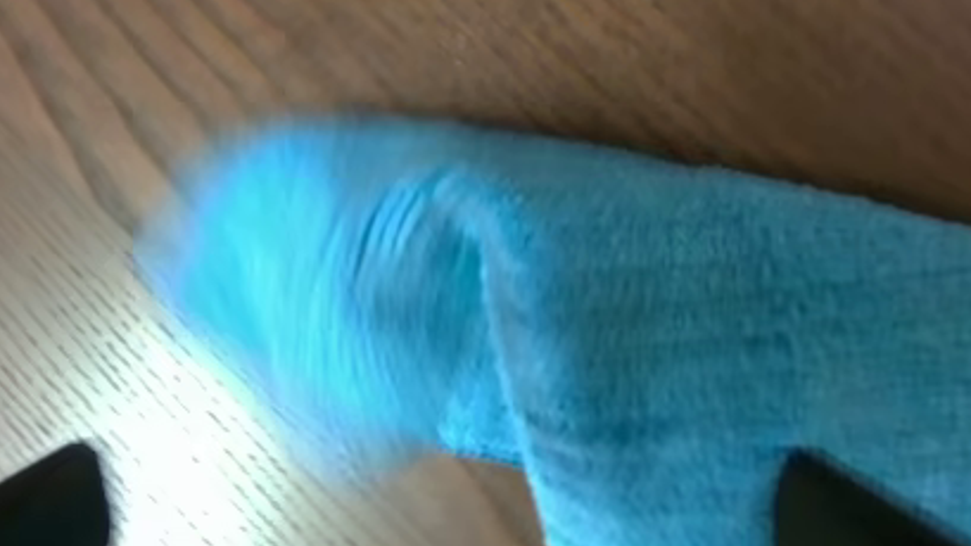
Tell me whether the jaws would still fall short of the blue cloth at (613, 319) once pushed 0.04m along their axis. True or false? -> True
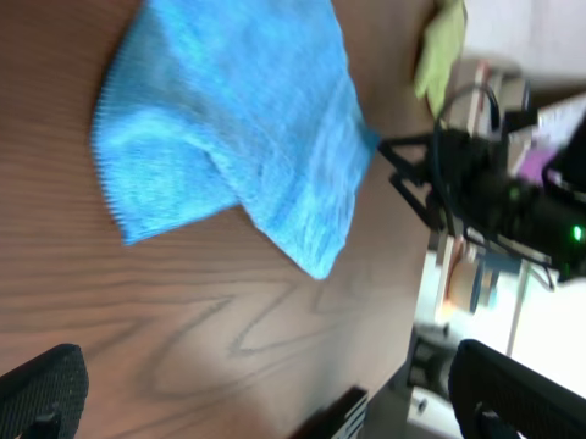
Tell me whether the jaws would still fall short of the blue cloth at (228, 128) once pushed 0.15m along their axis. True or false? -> True
